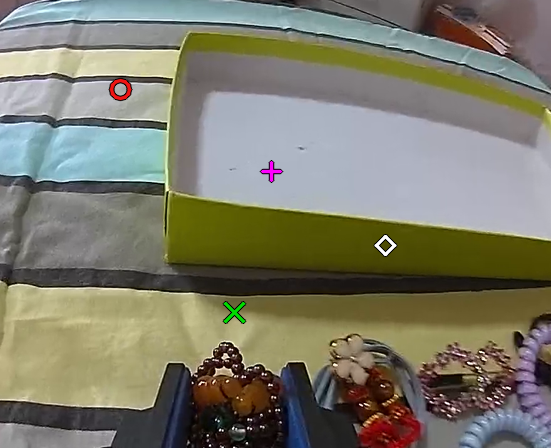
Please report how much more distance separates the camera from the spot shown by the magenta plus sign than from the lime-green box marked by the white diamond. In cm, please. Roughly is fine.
The front-to-back separation from the lime-green box marked by the white diamond back to the spot shown by the magenta plus sign is 5 cm.
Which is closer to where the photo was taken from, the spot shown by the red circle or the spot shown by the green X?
Looking at the spot shown by the red circle and the spot shown by the green X, the camera sits closer to the spot shown by the green X.
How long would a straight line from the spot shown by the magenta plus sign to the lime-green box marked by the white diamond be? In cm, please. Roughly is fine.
The lime-green box marked by the white diamond lies at a distance from the spot shown by the magenta plus sign of about 7 cm.
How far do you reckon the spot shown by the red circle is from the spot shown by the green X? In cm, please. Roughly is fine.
distance from the spot shown by the red circle to the spot shown by the green X is roughly 16 cm
